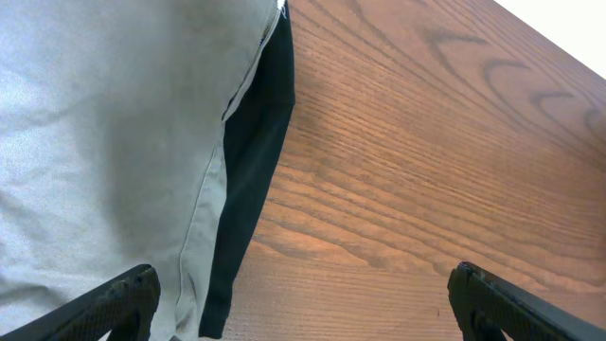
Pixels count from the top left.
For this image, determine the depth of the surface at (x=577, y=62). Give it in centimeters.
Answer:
47.0
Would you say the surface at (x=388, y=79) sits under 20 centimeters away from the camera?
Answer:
no
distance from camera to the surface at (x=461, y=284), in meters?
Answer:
0.089
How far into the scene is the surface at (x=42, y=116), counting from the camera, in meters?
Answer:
0.166
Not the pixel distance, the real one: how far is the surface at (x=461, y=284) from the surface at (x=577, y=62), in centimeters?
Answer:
57.0
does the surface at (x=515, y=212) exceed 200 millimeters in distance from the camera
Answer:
yes
